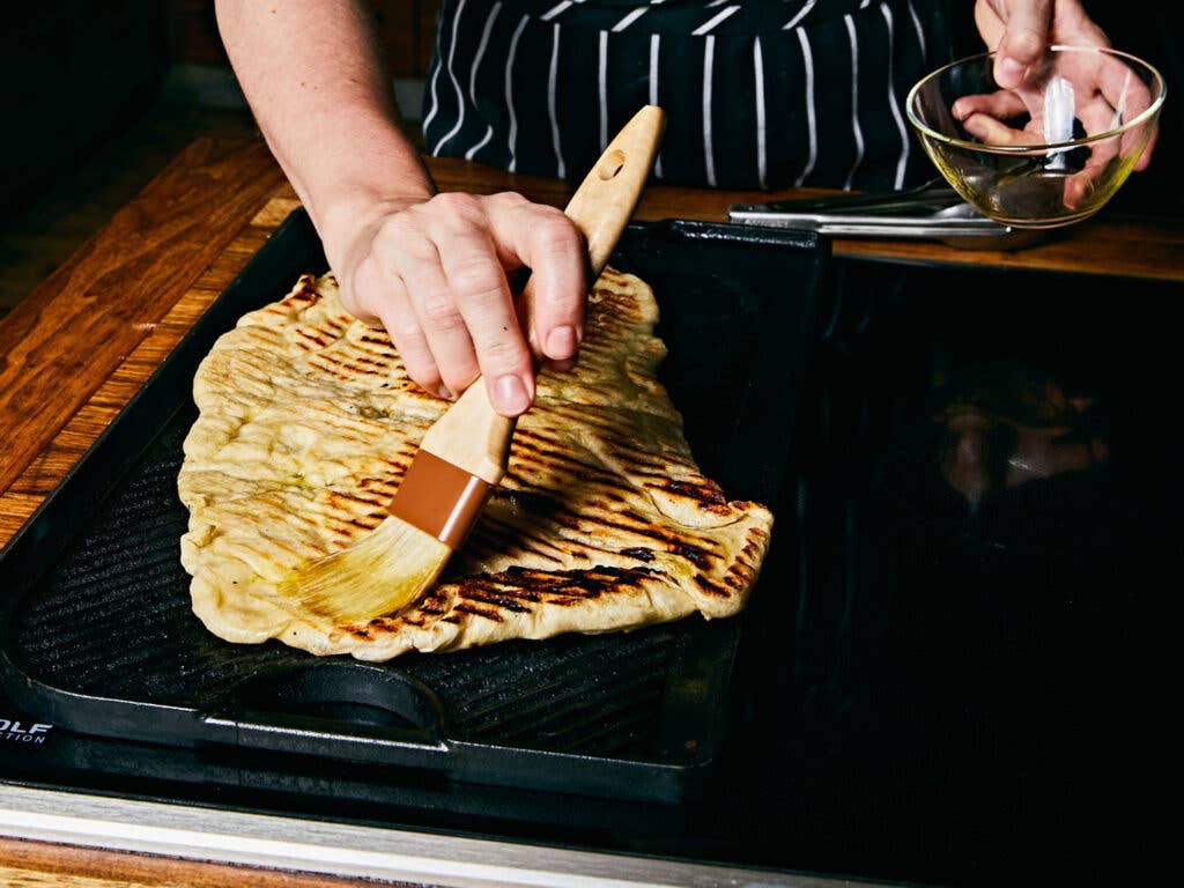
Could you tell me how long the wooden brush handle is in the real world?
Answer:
Around 7.0 inches, longest side.
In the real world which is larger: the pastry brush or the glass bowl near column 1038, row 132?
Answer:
Larger one: the pastry brush.
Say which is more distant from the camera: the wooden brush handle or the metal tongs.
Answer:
The farther one is the metal tongs.
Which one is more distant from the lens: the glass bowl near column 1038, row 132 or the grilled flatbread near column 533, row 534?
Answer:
The glass bowl, it's more distant.
